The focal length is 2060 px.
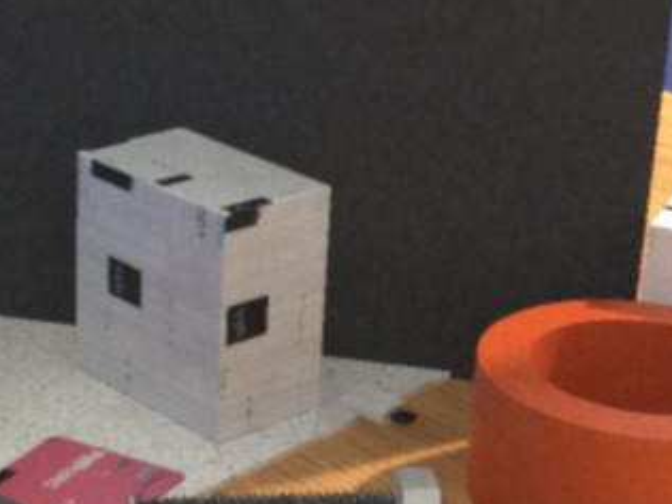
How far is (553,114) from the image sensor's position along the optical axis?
73.1 cm

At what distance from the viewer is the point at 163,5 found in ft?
2.43

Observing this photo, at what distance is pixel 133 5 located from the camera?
2.440 ft

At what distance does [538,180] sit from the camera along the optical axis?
740 mm

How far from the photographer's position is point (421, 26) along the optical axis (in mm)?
728

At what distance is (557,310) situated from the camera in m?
0.71

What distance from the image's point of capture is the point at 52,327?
2.592ft

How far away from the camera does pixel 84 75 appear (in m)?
0.76
